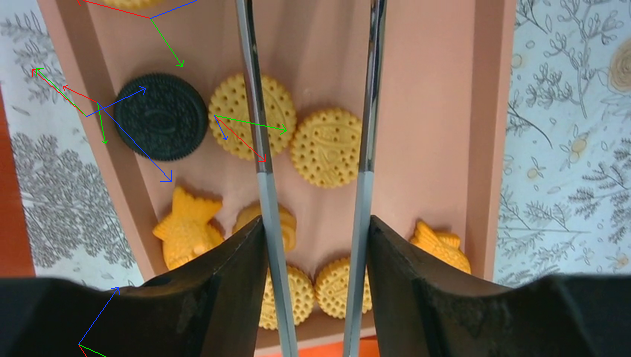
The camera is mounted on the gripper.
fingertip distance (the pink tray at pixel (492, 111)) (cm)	13
